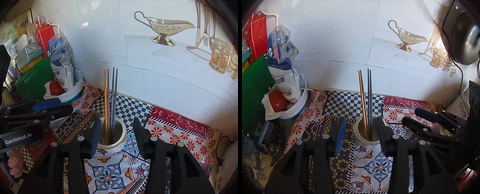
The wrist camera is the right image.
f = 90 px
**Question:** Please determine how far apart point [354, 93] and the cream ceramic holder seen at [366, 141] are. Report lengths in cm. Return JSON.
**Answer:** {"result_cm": 20.7}

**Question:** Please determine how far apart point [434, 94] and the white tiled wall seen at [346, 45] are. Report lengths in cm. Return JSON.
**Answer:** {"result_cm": 45.3}

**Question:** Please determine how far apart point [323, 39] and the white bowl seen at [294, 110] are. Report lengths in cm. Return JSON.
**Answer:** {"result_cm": 23.8}

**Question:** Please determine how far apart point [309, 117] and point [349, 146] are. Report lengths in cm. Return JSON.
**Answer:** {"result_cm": 16.8}

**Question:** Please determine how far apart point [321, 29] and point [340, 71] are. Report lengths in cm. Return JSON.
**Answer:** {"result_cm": 16.0}

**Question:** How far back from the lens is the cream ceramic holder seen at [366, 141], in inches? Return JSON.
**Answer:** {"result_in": 8.2}

